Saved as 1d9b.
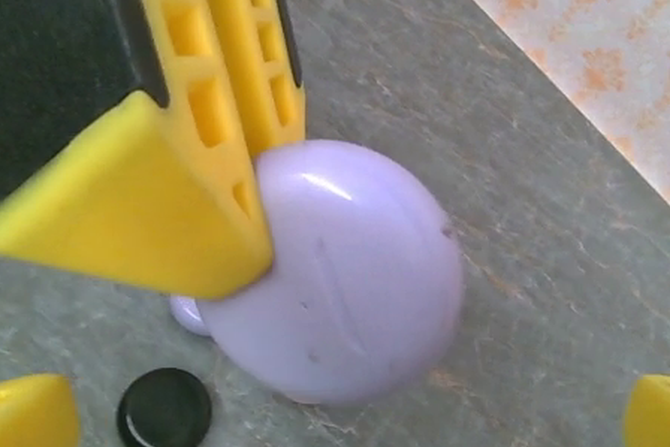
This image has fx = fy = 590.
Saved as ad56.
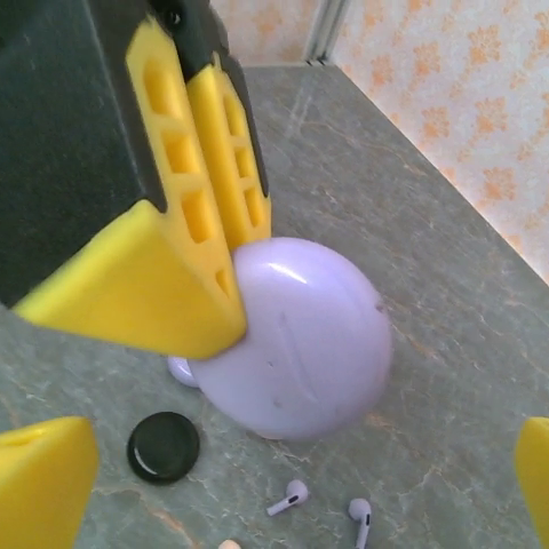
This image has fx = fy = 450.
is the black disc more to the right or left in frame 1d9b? left
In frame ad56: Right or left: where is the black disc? left
